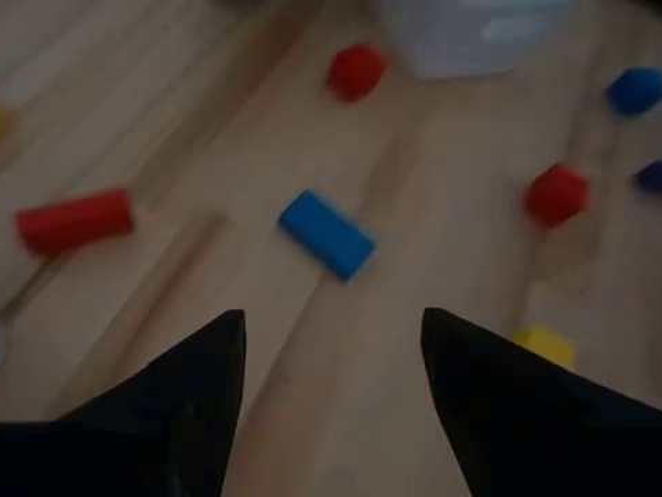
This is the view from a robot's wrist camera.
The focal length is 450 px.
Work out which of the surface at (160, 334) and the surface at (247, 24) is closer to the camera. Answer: the surface at (160, 334)
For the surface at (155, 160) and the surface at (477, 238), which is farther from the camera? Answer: the surface at (477, 238)
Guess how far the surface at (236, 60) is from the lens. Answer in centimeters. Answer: 35.1 cm
